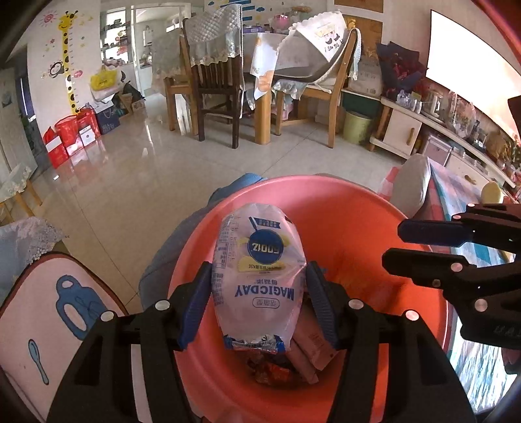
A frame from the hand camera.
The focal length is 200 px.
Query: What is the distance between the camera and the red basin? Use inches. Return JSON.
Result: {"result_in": 7.2}
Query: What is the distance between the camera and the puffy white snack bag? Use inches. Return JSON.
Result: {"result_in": 4.2}
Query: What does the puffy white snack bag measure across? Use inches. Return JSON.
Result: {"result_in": 2.1}
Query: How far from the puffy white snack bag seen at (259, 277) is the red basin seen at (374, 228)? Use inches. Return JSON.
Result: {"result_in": 5.6}
